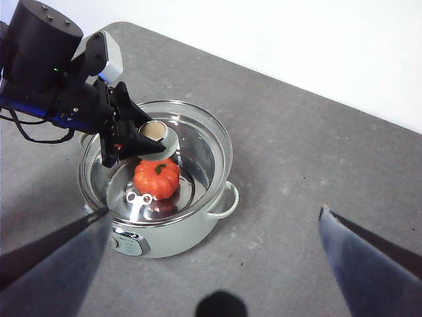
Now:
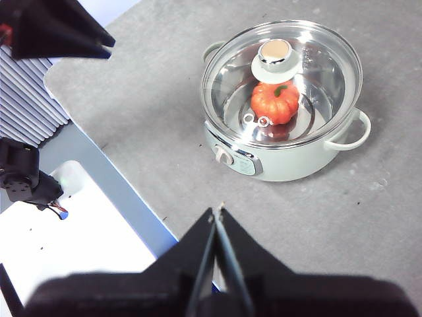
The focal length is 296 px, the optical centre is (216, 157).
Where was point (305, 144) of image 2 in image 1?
[187, 217]
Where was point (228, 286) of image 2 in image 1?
on the gripper
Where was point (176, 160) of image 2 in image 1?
hidden
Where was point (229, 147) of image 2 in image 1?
[113, 230]
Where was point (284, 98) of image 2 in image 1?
[164, 175]
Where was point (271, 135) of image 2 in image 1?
[157, 210]
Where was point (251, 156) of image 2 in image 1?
[136, 236]
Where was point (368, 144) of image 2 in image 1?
[242, 207]
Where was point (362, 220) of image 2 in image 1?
[247, 280]
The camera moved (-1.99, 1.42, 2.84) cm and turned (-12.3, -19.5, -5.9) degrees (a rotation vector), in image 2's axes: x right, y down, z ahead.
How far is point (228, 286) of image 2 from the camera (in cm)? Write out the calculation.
Same point in image 1: it moves with the camera, so can't triangulate
Depth: about 9.8 cm
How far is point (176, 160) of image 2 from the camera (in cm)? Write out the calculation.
Same point in image 1: hidden, so can't triangulate
Depth: about 58.4 cm
